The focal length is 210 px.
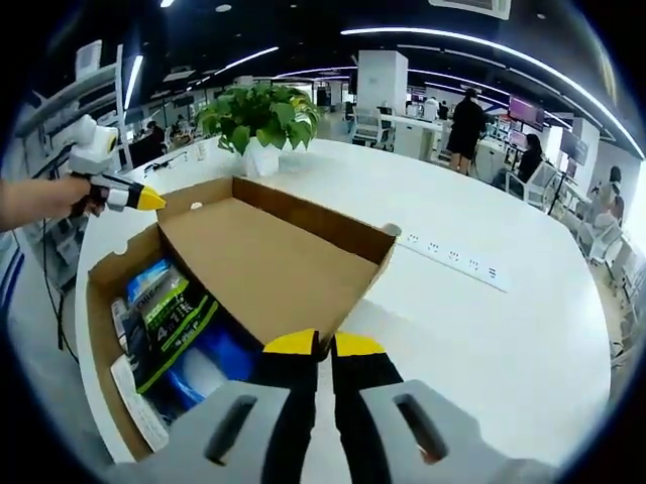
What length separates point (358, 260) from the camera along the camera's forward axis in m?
0.23

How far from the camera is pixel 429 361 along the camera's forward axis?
0.19 meters

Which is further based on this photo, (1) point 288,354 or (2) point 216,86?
(2) point 216,86

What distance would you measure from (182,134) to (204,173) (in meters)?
5.94

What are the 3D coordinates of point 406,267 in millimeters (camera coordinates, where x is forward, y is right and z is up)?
(309, 127, -46)

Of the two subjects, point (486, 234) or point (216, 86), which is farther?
point (216, 86)

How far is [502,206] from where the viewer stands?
504 mm

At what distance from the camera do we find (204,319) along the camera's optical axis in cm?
14.8

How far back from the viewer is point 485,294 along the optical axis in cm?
25.3

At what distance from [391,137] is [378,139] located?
28.5 centimetres

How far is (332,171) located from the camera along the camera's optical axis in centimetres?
63.4

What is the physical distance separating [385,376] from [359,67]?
6.20 m

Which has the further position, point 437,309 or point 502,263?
point 502,263

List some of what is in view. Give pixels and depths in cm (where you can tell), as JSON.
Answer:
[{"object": "power strip", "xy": [449, 262], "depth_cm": 31.3}, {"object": "green-black packet", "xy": [167, 318], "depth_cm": 15.6}, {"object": "shoe box", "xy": [101, 334]}]

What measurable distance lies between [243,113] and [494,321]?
0.68 meters

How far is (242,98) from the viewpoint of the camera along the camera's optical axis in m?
0.42

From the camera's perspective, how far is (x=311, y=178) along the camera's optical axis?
589mm

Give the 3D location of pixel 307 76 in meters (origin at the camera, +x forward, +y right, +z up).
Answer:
(5.230, -0.514, 5.085)
